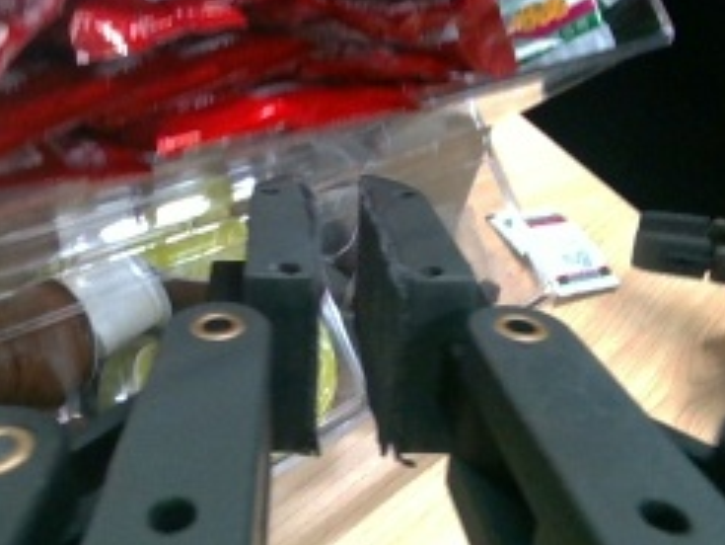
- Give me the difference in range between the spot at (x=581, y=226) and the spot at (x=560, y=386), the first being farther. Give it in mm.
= 462
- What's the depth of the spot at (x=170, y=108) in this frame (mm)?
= 101
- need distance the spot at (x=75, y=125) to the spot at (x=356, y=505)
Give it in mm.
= 255
